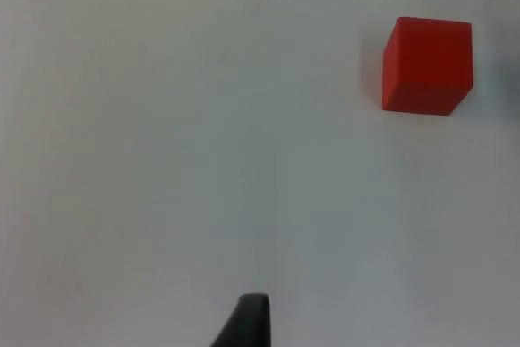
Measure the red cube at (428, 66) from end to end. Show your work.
Actual size ≈ 6.2 cm
Edge pixels: (425, 113), (432, 20)
Size in pixels = √((432 - 425)² + (113 - 20)²) = 93 px
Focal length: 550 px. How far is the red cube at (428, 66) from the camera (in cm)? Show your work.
Depth = focal length × actual size / size in pixels = 550 × 6.2 / 93 = 36.7 cm
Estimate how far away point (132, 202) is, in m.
0.364
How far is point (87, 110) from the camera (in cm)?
38.2
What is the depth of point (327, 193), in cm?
37.3
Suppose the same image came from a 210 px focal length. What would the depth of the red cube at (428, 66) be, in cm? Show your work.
Depth = focal length × actual size / size in pixels = 210 × 6.2 / 93 = 14.0 cm
